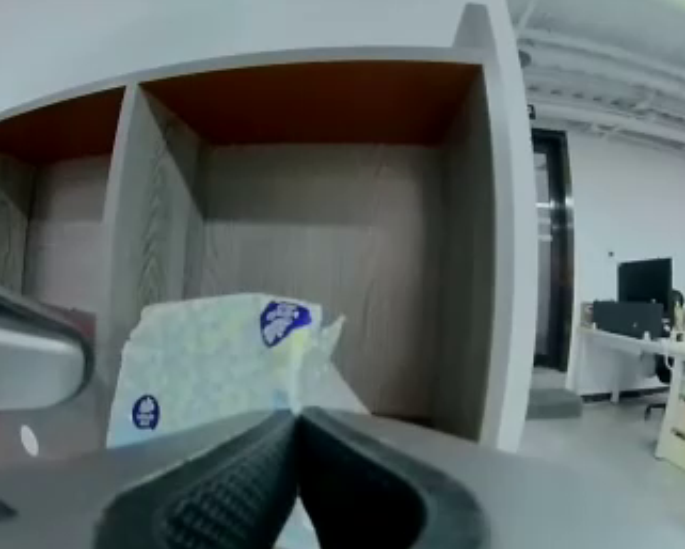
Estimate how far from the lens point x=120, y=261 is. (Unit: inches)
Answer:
7.5 in
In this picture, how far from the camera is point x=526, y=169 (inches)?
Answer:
11.7 in
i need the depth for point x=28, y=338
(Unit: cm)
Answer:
6.7 cm
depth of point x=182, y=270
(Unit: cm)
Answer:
27.5 cm
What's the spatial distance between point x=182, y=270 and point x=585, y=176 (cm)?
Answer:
376.0 cm
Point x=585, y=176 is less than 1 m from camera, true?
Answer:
nope
